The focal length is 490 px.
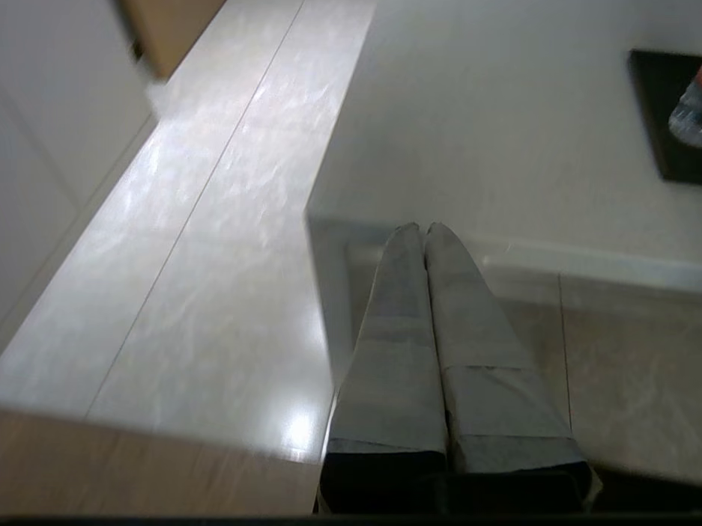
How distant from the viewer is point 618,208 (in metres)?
0.487

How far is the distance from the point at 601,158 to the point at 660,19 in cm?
37.8

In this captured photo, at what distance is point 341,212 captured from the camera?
0.488 meters

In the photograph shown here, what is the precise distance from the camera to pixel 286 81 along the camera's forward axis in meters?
2.158

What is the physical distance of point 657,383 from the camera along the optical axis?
1238 millimetres

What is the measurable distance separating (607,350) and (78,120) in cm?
171.8

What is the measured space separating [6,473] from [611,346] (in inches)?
61.72

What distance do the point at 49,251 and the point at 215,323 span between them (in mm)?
570

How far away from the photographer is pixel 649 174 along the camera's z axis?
515mm

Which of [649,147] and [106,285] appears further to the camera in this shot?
[106,285]

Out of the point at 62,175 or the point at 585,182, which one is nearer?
the point at 585,182

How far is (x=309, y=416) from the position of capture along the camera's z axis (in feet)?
4.039

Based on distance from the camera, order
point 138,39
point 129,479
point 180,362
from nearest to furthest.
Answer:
1. point 129,479
2. point 180,362
3. point 138,39

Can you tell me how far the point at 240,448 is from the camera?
1192 mm

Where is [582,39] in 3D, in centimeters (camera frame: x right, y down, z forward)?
(33.7, -32.6, 68.8)

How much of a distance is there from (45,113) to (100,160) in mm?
261

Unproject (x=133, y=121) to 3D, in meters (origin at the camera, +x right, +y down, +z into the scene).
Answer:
(-0.792, -0.518, 1.821)

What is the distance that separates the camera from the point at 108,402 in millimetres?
1281

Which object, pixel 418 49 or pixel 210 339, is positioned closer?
pixel 418 49

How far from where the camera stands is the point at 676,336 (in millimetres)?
1315

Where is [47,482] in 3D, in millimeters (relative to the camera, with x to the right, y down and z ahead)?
(-710, 517, 1169)

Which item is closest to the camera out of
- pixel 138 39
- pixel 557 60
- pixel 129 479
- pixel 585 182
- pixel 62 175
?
pixel 585 182

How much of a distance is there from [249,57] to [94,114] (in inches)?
35.15
